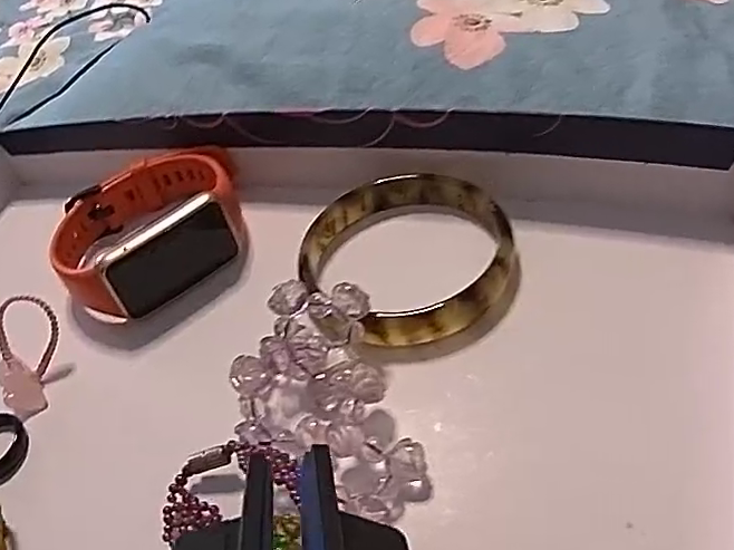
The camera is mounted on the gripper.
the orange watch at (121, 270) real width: 0.061 m
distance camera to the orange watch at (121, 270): 0.200 m
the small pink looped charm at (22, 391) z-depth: 0.204 m
